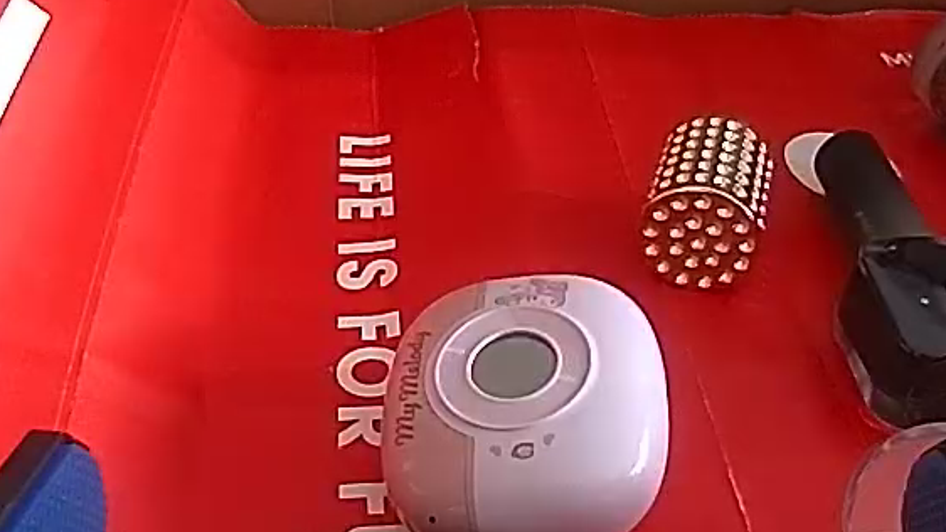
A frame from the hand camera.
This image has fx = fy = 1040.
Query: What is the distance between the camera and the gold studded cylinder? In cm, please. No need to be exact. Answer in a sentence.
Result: The gold studded cylinder sits about 20 cm away.
